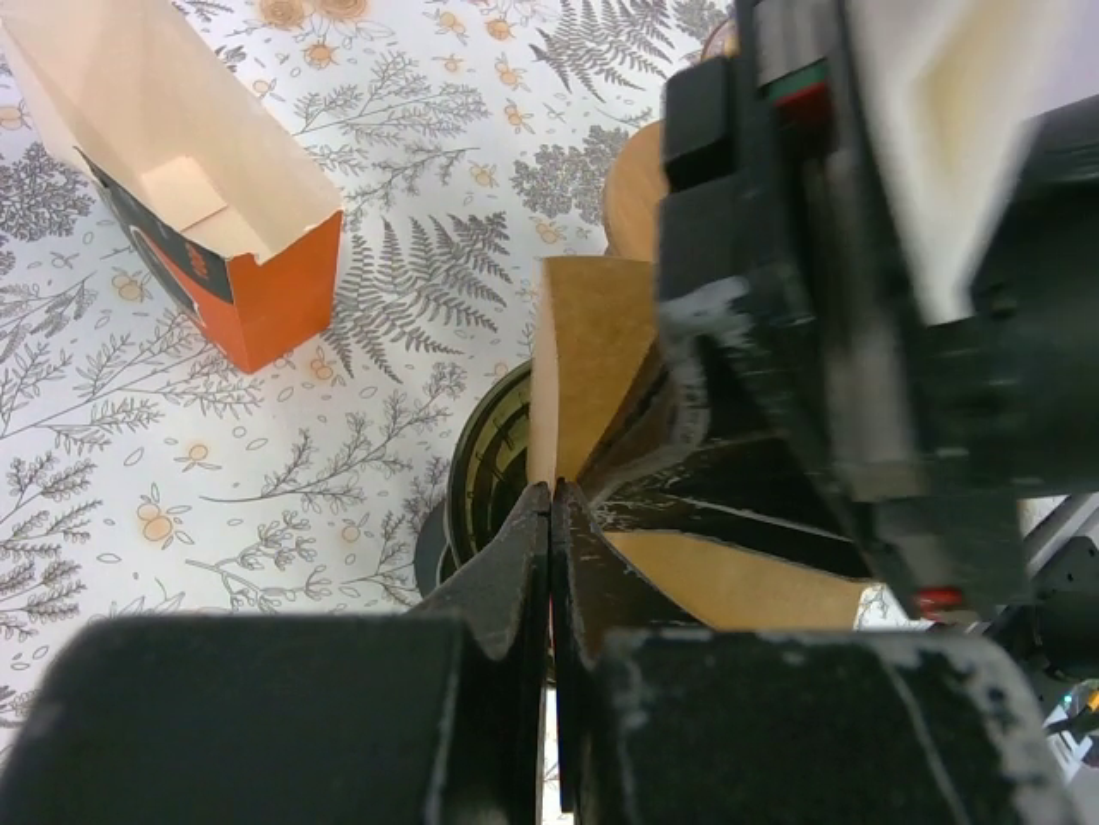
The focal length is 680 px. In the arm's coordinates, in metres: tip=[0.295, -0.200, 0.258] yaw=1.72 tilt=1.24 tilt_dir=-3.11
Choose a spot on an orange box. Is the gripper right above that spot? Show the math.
Orange box: at (224, 205)
Spot straight below the gripper: (550, 503)
Gap right in the image ≈ -0.125 m
Gap up in the image ≈ 0.216 m
Image right, in the arm's axes = (cos(yaw), sin(yaw)) = (cos(1.72), sin(1.72)) = (-0.149, 0.989)
Image up, in the arm's axes = (-sin(yaw), cos(yaw)) = (-0.989, -0.149)
Move = gap right × image right + gap up × image up = -0.125 × (-0.149, 0.989) + 0.216 × (-0.989, -0.149) = (-0.195, -0.156) m
New position = tip + move = (0.295, -0.200) + (-0.195, -0.156) = (0.100, -0.356) m
Distance to move = √((-0.195)² + (-0.156)²) = 0.250 m
Lined up (within 0.02 m)? 0.250 ≥ 0.02, so no
